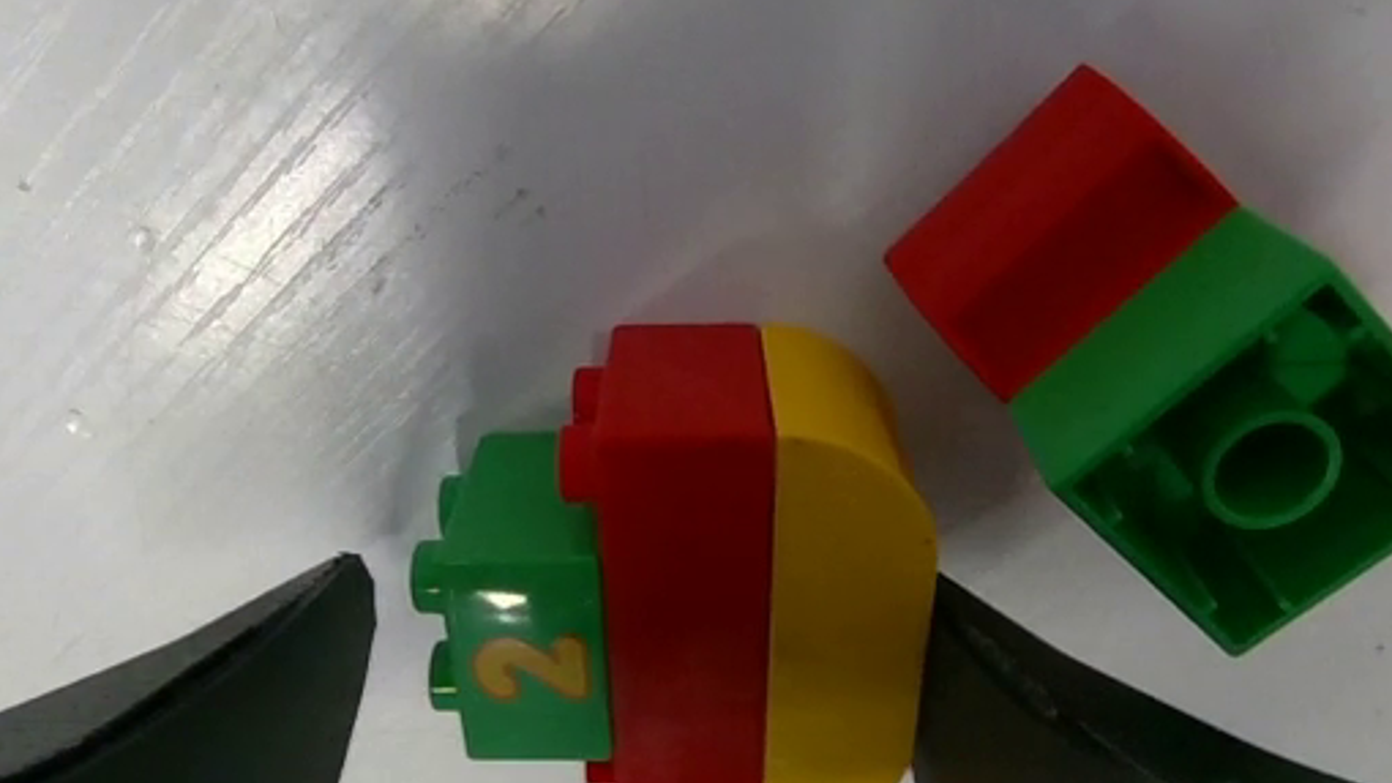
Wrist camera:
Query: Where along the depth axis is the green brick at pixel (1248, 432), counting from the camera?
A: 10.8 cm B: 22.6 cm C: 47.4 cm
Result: A
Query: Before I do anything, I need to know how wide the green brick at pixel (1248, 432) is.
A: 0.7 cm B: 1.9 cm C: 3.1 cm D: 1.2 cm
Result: C
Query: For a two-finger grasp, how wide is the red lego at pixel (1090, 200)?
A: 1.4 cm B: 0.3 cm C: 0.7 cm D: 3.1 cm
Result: D
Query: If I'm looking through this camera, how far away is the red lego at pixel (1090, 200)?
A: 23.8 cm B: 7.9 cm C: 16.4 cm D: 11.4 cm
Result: D
